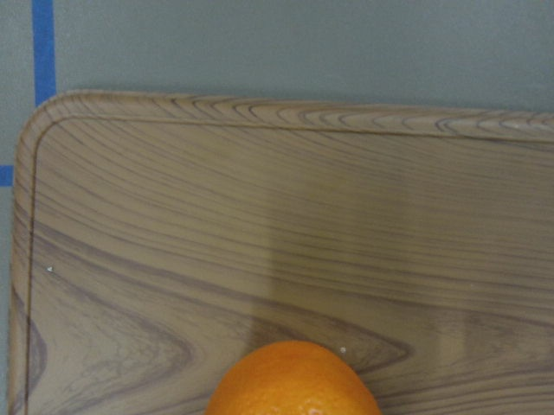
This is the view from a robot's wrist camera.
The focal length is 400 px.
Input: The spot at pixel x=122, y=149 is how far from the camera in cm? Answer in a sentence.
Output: The distance between the lens and the spot at pixel x=122, y=149 is 18.0 centimetres.
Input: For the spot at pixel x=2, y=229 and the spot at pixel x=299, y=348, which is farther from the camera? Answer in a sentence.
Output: Of the pair the spot at pixel x=2, y=229 and the spot at pixel x=299, y=348, the one farther out is the spot at pixel x=2, y=229.
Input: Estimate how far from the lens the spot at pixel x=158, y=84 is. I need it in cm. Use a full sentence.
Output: The camera's distance to the spot at pixel x=158, y=84 comes out to 18.6 centimetres.
